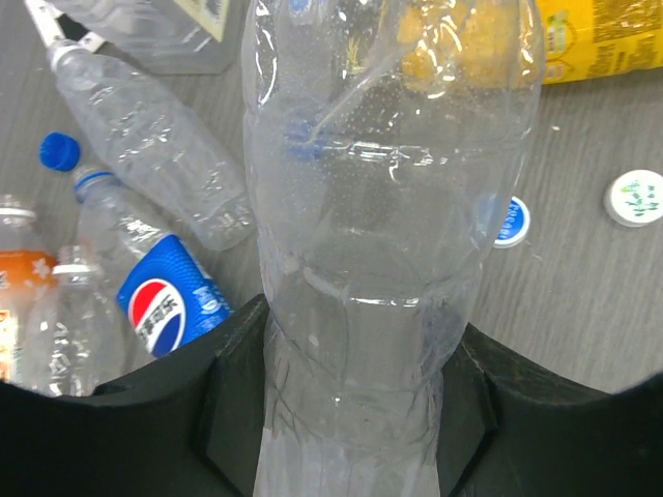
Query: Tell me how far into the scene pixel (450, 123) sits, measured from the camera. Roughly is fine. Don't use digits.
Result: Three inches.
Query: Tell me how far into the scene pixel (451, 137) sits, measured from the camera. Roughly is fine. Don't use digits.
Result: Three inches.
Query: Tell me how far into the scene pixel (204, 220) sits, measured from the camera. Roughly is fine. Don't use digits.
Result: Eleven inches.
